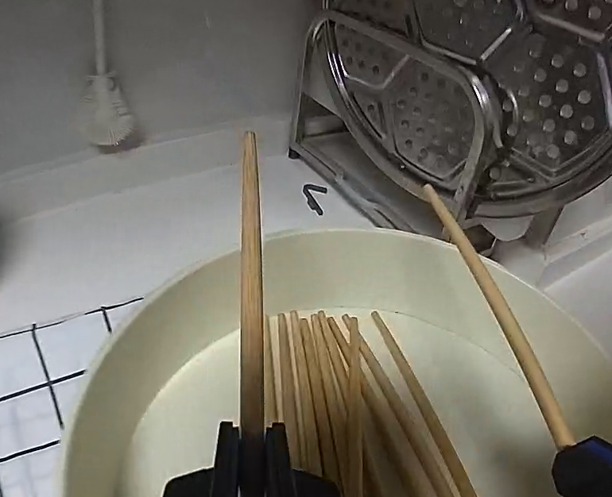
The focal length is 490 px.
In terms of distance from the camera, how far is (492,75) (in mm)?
302

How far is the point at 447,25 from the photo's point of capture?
31.8 centimetres

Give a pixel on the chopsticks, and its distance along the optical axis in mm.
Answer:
(316,387), 257 mm

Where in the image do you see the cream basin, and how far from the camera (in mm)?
(94, 418), 180 mm

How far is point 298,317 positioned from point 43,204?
0.840 feet

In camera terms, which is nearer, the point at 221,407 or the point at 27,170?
the point at 221,407

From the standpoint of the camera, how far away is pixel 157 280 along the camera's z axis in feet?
1.128

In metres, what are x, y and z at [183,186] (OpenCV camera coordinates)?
(-0.113, -0.060, 0.441)

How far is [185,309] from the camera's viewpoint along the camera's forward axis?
243 millimetres

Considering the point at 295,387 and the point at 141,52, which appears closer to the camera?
the point at 295,387

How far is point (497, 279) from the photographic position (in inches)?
11.04

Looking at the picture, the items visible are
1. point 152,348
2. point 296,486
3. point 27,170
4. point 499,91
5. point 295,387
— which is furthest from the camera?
point 27,170

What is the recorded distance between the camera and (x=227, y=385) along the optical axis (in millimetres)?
253

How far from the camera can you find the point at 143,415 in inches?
8.99

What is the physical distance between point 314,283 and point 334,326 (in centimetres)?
2.8

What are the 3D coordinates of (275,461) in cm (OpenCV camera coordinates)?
(-0.6, 4.5, 9.6)

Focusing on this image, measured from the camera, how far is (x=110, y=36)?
0.343m

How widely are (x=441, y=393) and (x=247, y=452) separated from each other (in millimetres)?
187

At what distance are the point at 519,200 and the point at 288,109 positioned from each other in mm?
264
